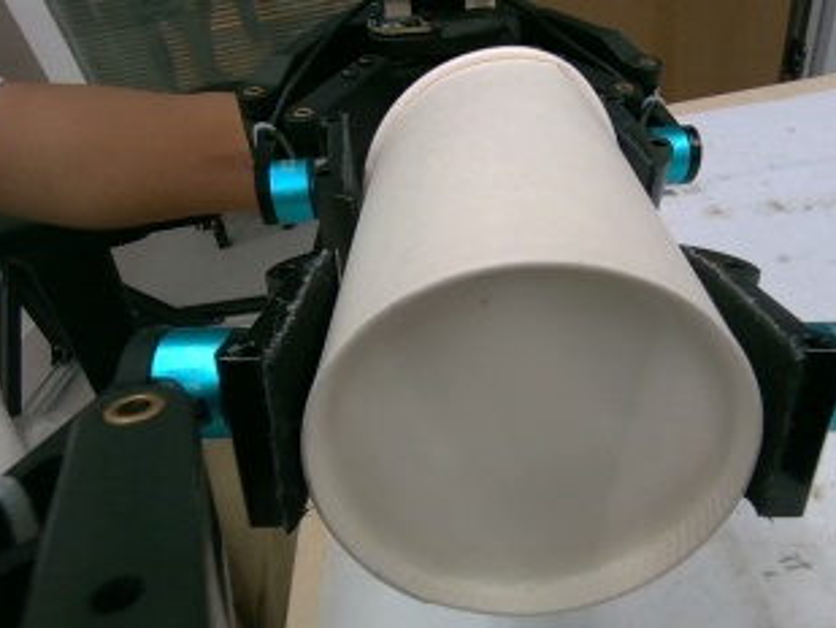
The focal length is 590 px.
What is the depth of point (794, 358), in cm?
7.7
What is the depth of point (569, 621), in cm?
19.0
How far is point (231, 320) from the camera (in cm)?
140.5
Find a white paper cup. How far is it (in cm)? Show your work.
Pixel: (534, 418)
Opposite edges: (305, 459), (677, 248)
Size in pixels = √((677 - 305)² + (459 - 248)²) = 428 px
Physical size ≈ 5.6 cm
Distance = focal length × physical size / size in pixels = 590 × 5.6 / 428 = 7.7 cm
